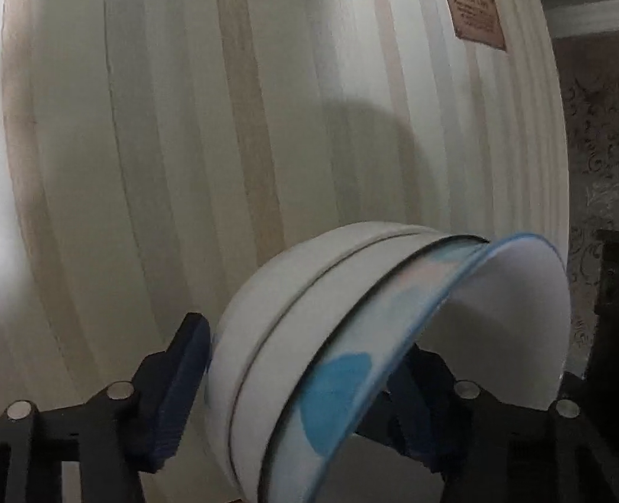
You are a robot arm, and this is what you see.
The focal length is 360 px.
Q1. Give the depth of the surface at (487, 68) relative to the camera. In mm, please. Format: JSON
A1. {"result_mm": 208}

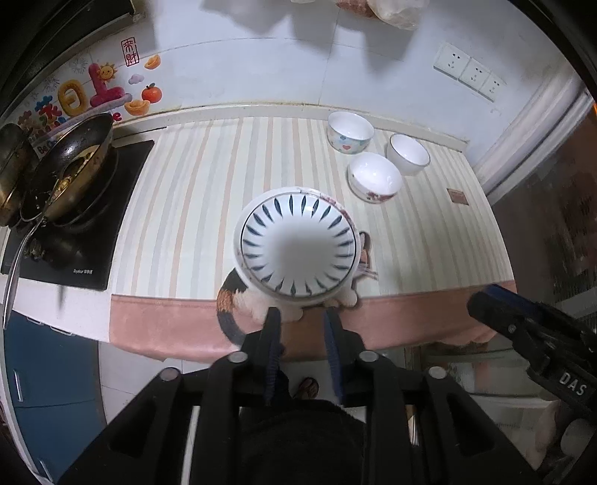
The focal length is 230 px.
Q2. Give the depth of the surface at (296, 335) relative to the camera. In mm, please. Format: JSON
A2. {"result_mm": 339}

